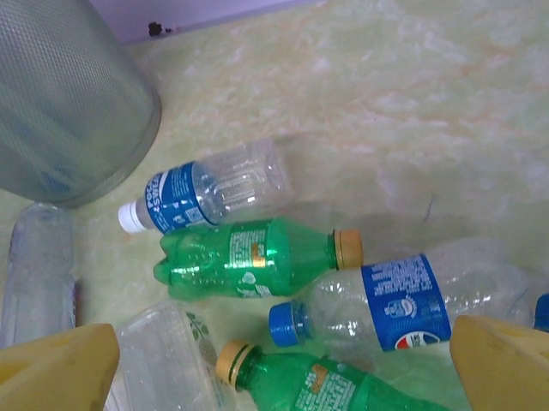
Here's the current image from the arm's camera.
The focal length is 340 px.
1. Counting sideways only, which of the blue-capped bottle located at 397,304 or the blue cap located at 280,318 sits farther from the left side of the frame?
The blue-capped bottle
2. Suppose the blue-capped bottle located at 397,304 leans over sideways onto the green bottle located at 273,256. Which side of the blue-capped bottle located at 397,304 should be propped, right or left, camera's view?
Left
3. A horizontal line sweeps up the photo from the bottom edge. Which of the green bottle located at 273,256 or the blue cap located at 280,318 does it touch first?
The blue cap
4. When handing tools across in bottom-to-top image order, which of the green bottle located at 273,256 or the blue cap located at 280,318 passes over first?
The blue cap
